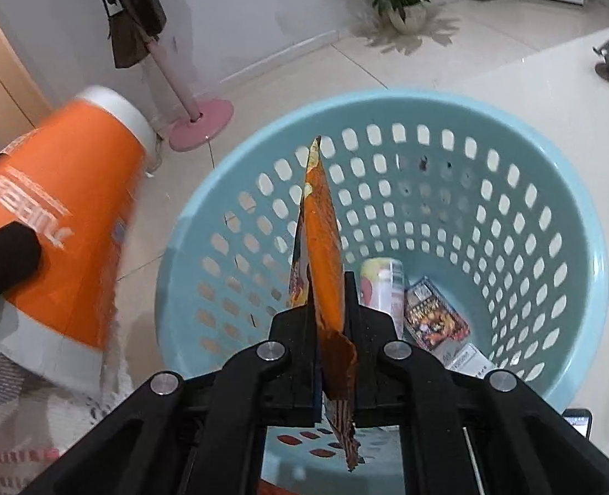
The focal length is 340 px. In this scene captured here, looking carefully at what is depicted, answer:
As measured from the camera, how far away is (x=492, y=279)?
28.2 centimetres

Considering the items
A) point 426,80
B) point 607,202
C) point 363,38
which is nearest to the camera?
point 607,202

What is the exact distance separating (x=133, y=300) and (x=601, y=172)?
1.344 meters

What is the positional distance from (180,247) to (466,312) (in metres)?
0.300

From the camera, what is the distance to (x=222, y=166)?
24.9 cm

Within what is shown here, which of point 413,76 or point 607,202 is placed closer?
point 607,202

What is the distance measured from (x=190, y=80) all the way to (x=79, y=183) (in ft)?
5.790

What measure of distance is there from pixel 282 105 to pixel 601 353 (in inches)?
57.05

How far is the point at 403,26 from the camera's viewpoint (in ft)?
4.580

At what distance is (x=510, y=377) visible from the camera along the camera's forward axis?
6.5 centimetres

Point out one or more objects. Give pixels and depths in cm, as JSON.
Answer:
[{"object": "cup", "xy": [57, 230], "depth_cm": 10.0}, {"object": "blue basket", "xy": [576, 230], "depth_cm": 14.0}, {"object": "snack wrapper", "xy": [322, 241], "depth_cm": 9.2}]

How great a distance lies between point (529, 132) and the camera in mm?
173

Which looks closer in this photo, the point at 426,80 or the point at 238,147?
the point at 238,147

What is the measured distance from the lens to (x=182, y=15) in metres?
1.285

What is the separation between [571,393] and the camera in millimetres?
101

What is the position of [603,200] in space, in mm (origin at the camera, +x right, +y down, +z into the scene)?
(443, -53, 359)

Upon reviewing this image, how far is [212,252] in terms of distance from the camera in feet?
0.807

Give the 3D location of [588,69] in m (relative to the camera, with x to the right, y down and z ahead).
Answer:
(0.631, -0.375, 0.479)
